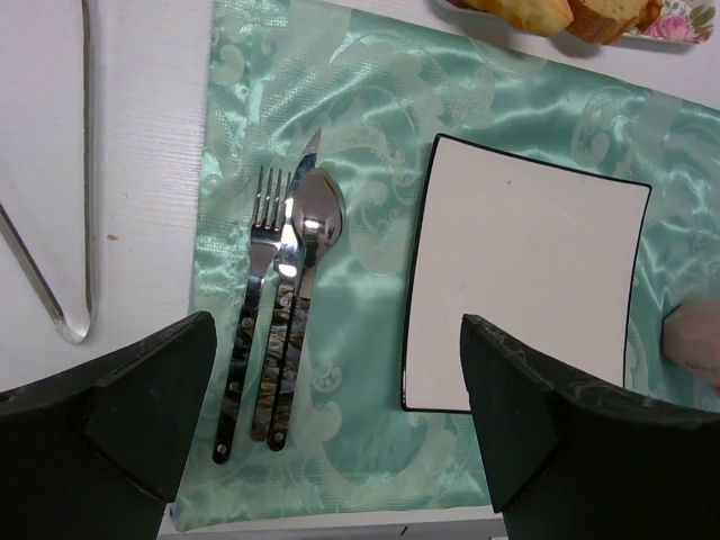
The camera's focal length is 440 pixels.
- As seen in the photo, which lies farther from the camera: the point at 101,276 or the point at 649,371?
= point at 649,371
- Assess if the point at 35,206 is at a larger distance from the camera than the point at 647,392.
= no
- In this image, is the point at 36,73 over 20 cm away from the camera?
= yes
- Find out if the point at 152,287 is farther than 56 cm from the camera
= no
